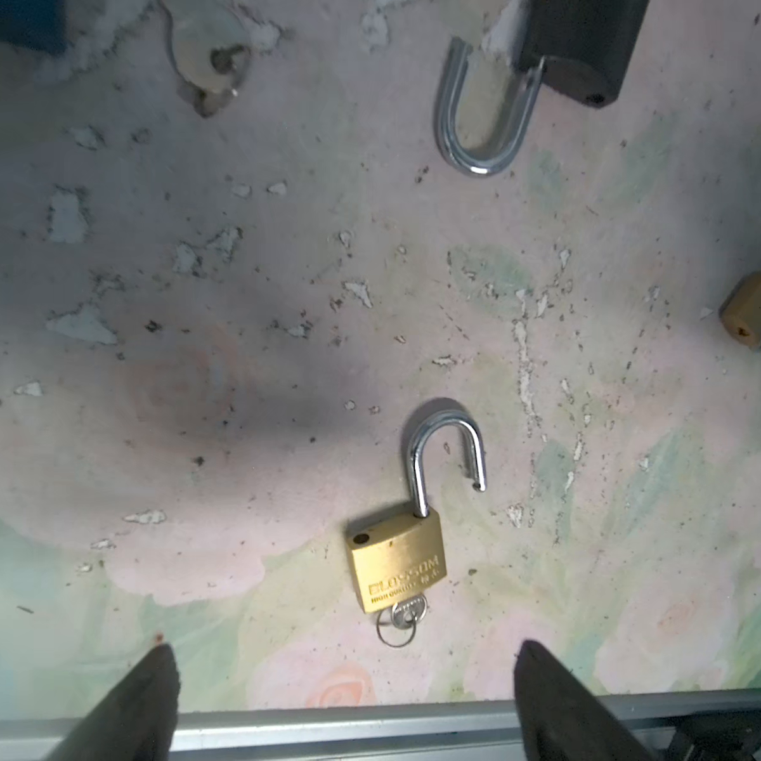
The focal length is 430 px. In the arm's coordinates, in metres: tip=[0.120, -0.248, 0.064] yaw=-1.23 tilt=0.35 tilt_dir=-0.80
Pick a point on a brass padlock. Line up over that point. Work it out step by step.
Brass padlock: pixel (753, 307)
Where the gripper would land: (285, 521)
Gap right in the image ≈ 0.189 m
Gap up in the image ≈ 0.063 m
Image right, in the arm's axes = (cos(yaw), sin(yaw)) = (cos(-1.23), sin(-1.23)) = (0.334, -0.942)
Image up, in the arm's axes = (-sin(yaw), cos(yaw)) = (0.942, 0.334)
Move = gap right × image right + gap up × image up = 0.189 × (0.334, -0.942) + 0.063 × (0.942, 0.334) = (0.122, -0.157) m
Goal = tip + move = (0.120, -0.248) + (0.122, -0.157) = (0.242, -0.405) m
Distance to move = √(0.122² + (-0.157)²) = 0.199 m
Already lined up (within 0.02 m)? 0.199 ≥ 0.02, so no
